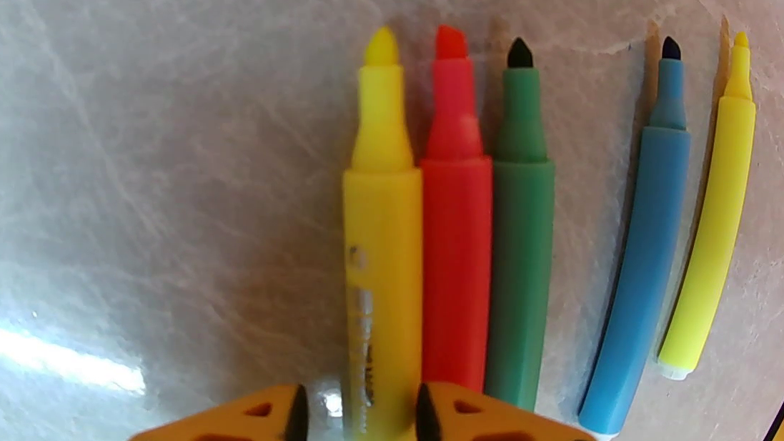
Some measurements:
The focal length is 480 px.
Which side of the yellow pen at column 382, row 185 is the green pen at column 525, row 172 on, left or right? Answer: Right.
When shrinking the frame from the right edge only, which survives the crop longest, the green pen at column 525, row 172 or the yellow pen at column 382, row 185? Answer: The yellow pen.
